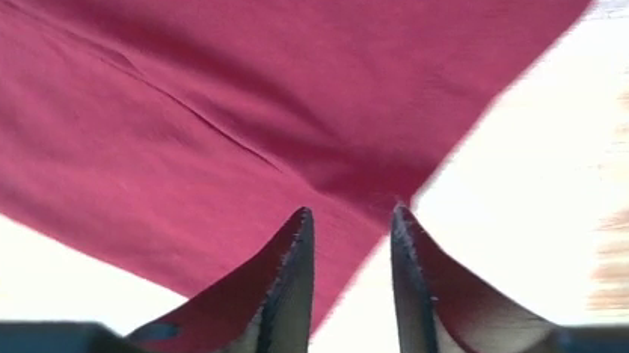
[INFO] left/right shift for the maroon cloth located at (187, 11): left by 61 millimeters
[INFO] viewer distance to the maroon cloth located at (187, 11): 215 millimeters
